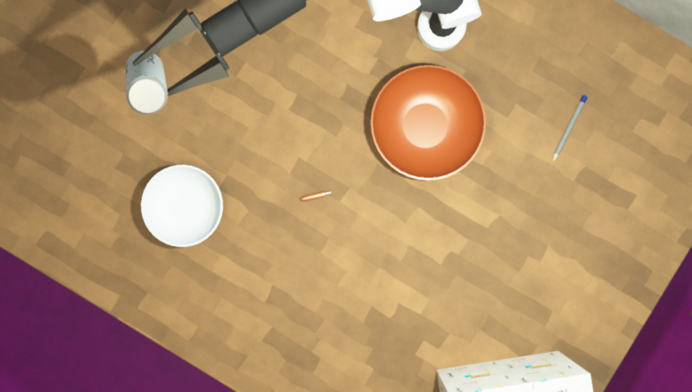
Check whether the distance from the camera to the pen at pixel (570, 126) is below 190 centimeters. Write 1 for yes and 0 for no.
1
Check whether the distance from the camera to the bowl at pixel (428, 122) is below 220 centimeters. Write 1 for yes and 0 for no.
1
Check whether the distance from the camera to the can at pixel (145, 84) is below 200 centimeters. Write 1 for yes and 0 for no.
1
Check whether the distance from the camera to point (327, 138) is below 60 centimeters. Write 1 for yes and 0 for no.
0
Check whether the distance from the camera to point (441, 167) is below 60 centimeters. Write 1 for yes and 0 for no.
0
Check whether the distance from the camera to point (158, 212) is below 300 centimeters. Write 1 for yes and 0 for no.
1
